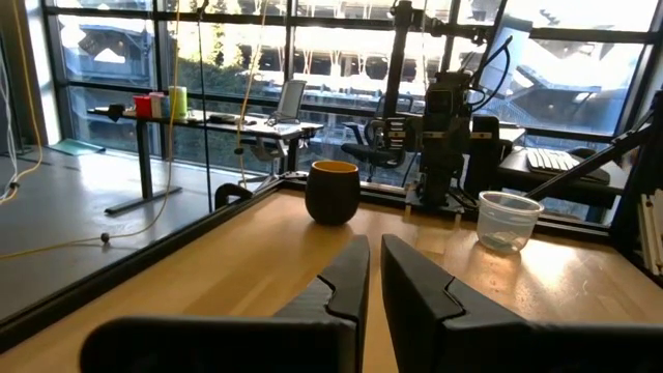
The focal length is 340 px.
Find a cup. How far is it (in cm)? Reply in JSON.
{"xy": [333, 182], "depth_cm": 59.3}
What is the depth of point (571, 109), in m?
2.995
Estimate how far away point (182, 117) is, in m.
2.217
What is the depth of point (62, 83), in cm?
399.3
